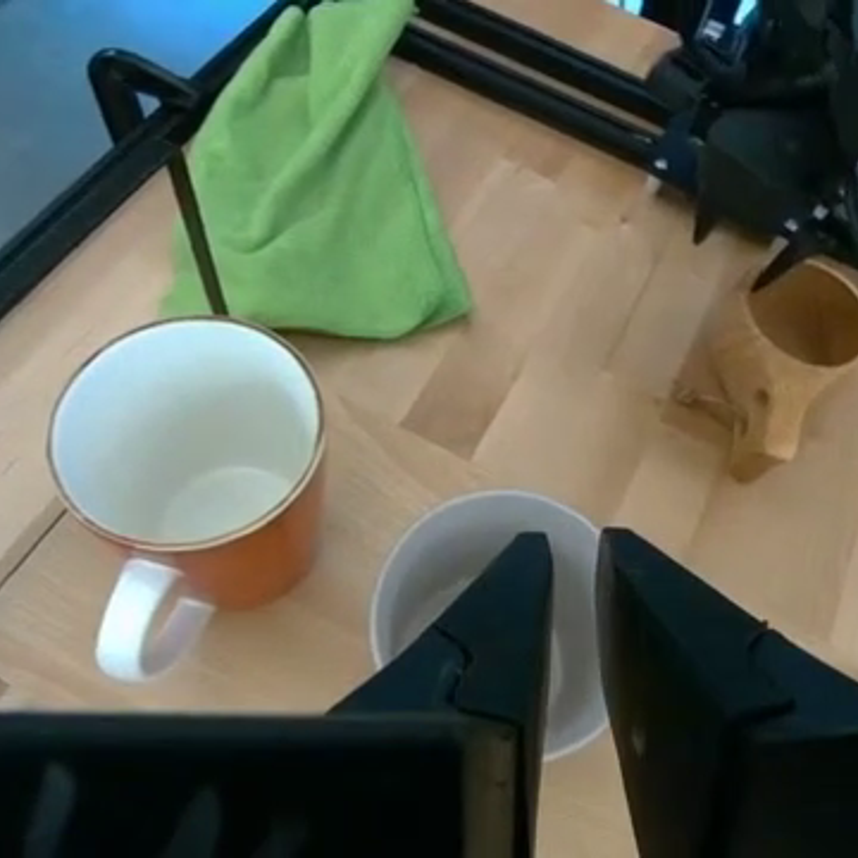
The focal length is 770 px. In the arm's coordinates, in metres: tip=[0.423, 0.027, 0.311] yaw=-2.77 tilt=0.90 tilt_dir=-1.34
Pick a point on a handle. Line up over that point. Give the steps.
Handle: at (139, 654)
Going straight down, the gripper lands at: (417, 798)
Gap right in the picture ≈ -0.104 m
Gap up in the picture ≈ 0.030 m
Picture right, in the arm's axes = (cos(yaw), sin(yaw)) = (cos(-2.77), sin(-2.77)) = (-0.932, -0.363)
Picture up, in the arm's axes = (-sin(yaw), cos(yaw)) = (0.363, -0.932)
Move = gap right · picture right + gap up · picture up = -0.104 · (-0.932, -0.363) + 0.030 · (0.363, -0.932) = (0.108, 0.010) m
Goal = tip + move = (0.423, 0.027) + (0.108, 0.010) = (0.531, 0.037) m
Distance to move = √(0.108² + 0.010²) = 0.108 m
Lined up before moving (within 0.02 m)? 0.108 ≥ 0.02, so no
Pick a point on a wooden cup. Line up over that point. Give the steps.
Wooden cup: at (785, 365)
Going straight down, the gripper lands at: (417, 798)
Gap right in the picture ≈ 0.188 m
Gap up in the picture ≈ 0.215 m
Picture right, in the arm's axes = (cos(yaw), sin(yaw)) = (cos(-2.77), sin(-2.77)) = (-0.932, -0.363)
Picture up, in the arm's axes = (-sin(yaw), cos(yaw)) = (0.363, -0.932)
Move = gap right · picture right + gap up · picture up = 0.188 · (-0.932, -0.363) + 0.215 · (0.363, -0.932) = (-0.097, -0.269) m
Goal = tip + move = (0.423, 0.027) + (-0.097, -0.269) = (0.326, -0.242) m
Distance to move = √((-0.097)² + (-0.269)²) = 0.286 m
Lined up before moving (within 0.02 m)? 0.286 ≥ 0.02, so no
